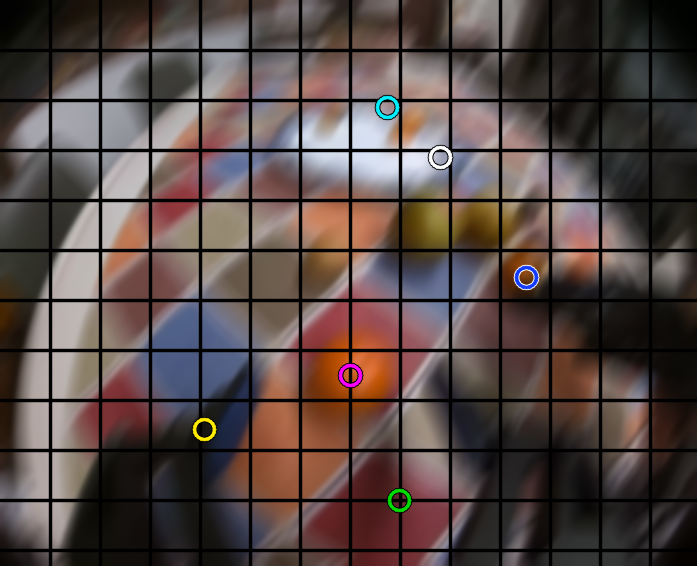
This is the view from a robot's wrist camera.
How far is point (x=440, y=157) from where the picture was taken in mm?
263
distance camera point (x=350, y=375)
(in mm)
113
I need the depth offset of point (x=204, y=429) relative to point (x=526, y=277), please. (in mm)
-93
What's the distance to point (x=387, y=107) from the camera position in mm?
356
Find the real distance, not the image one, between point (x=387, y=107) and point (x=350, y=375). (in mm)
425
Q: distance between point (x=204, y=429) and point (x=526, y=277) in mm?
207
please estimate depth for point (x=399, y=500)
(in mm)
110
